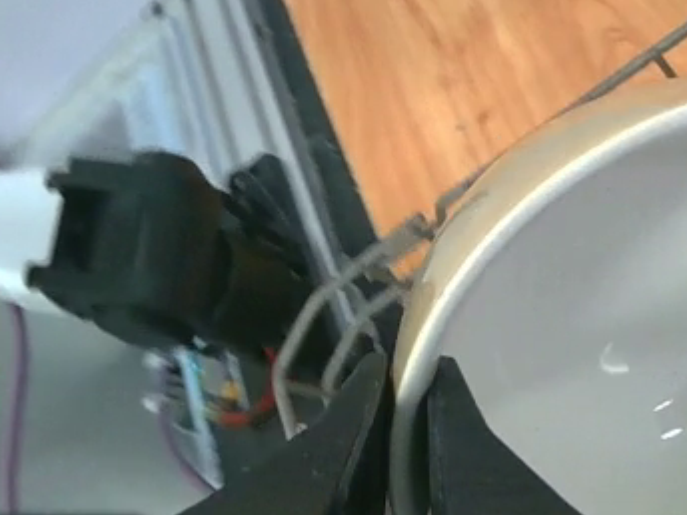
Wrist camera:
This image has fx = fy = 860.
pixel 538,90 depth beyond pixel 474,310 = 28 cm
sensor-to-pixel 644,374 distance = 19 cm
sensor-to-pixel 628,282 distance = 18 cm
